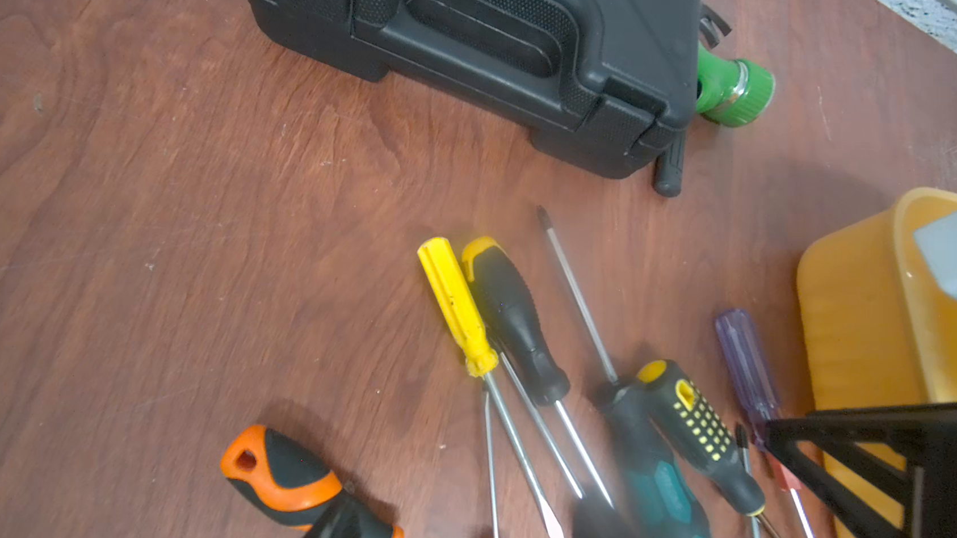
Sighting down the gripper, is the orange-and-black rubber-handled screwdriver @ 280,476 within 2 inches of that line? No.
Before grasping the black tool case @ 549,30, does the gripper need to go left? No.
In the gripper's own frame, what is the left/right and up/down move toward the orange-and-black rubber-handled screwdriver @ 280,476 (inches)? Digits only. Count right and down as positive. [-2.9, 1.5]
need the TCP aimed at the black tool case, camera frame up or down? up
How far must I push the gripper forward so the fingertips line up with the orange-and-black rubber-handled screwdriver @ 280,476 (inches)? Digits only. 1.5
